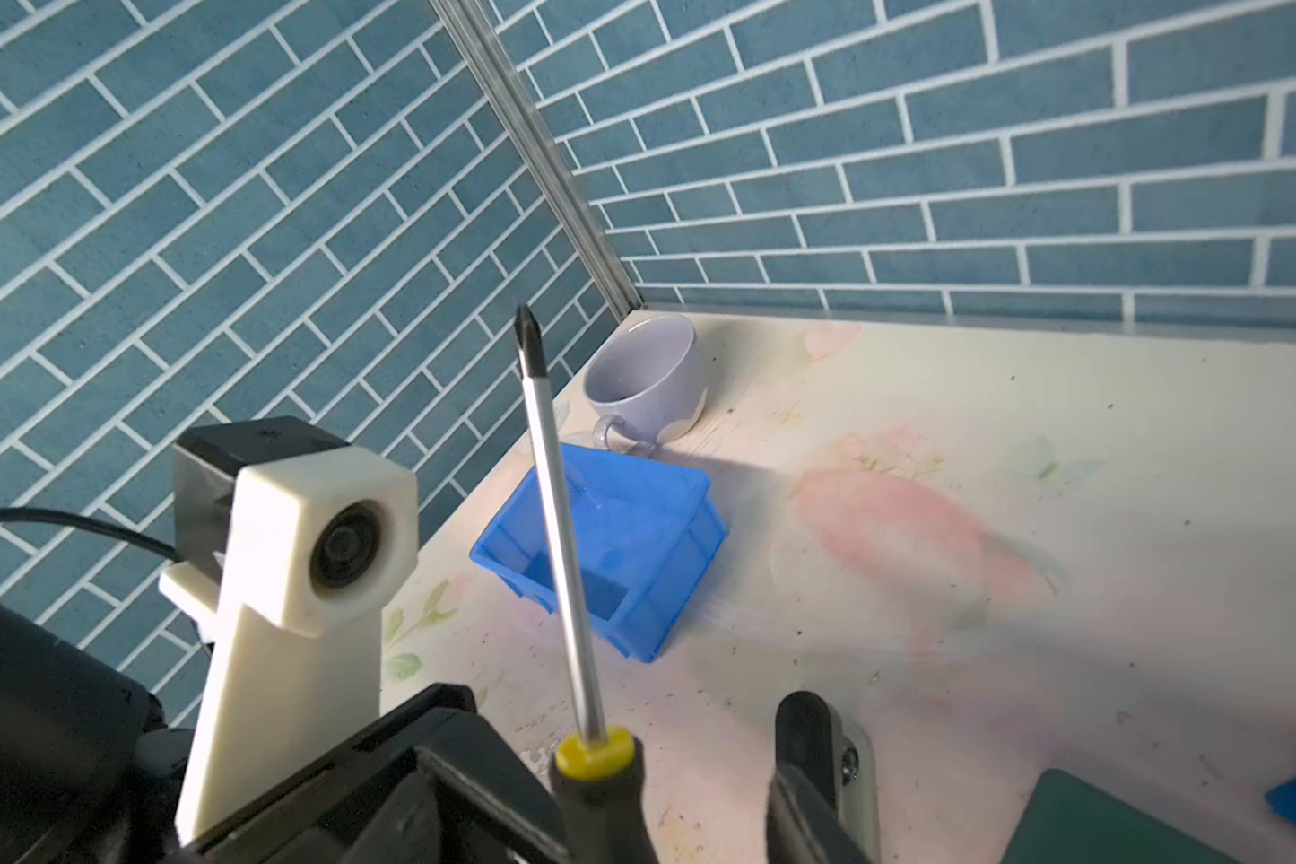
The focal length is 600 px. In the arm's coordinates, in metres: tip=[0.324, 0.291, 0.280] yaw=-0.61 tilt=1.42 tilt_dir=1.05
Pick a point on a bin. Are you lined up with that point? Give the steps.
Bin: pixel (704, 528)
Where the gripper would land, going straight down: below the image
Offset right in the image ≈ -0.039 m
Offset up in the image ≈ 0.291 m
Image right, in the arm's axes = (cos(yaw), sin(yaw)) = (cos(-0.61), sin(-0.61)) = (0.820, -0.573)
Image up, in the arm's axes = (-sin(yaw), cos(yaw)) = (0.573, 0.820)
Move = offset right · image right + offset up · image up = -0.039 · (0.820, -0.573) + 0.291 · (0.573, 0.820) = (0.135, 0.261) m
Target = tip + move = (0.324, 0.291) + (0.135, 0.261) = (0.459, 0.552) m
Length of the move = √(0.135² + 0.261²) = 0.294 m
Lined up (within 0.02 m)? 0.294 ≥ 0.02, so no
